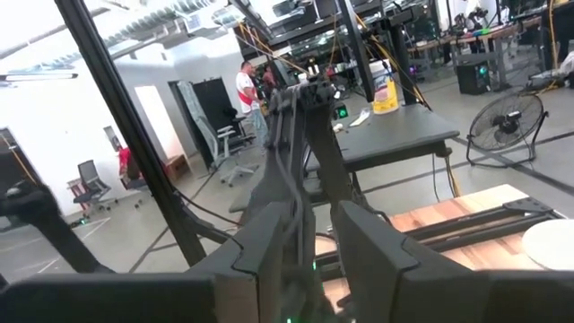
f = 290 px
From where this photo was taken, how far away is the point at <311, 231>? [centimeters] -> about 33.1 centimeters
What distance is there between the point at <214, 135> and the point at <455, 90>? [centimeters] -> about 420.5 centimeters
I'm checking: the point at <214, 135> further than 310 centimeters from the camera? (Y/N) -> Y
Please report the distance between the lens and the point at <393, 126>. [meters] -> about 1.042 meters
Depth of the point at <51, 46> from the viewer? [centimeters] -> about 428.7 centimeters
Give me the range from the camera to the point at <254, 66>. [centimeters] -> about 442.8 centimeters
